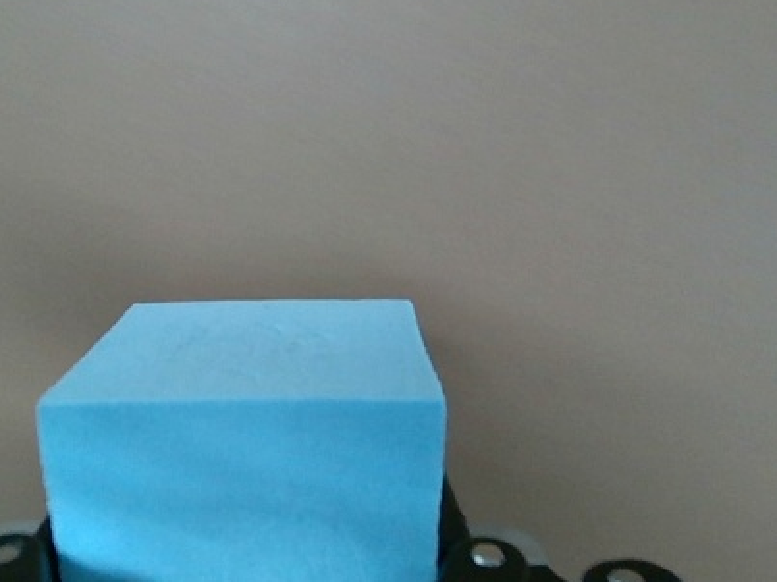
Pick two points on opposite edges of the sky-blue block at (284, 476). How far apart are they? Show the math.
Actual size ≈ 6.0 cm
Opposite edges: (45, 476), (442, 476)
Size in pixels = 442 - 45 = 397 px
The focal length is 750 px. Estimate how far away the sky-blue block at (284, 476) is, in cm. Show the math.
Distance = focal length · actual size / size in pixels = 750 · 6.0 / 397 = 11.3 cm
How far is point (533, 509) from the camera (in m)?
0.265
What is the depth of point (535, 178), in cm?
25.4
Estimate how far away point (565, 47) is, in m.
0.249
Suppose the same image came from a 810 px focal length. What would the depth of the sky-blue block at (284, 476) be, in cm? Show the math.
Distance = focal length · actual size / size in pixels = 810 · 6.0 / 397 = 12.2 cm
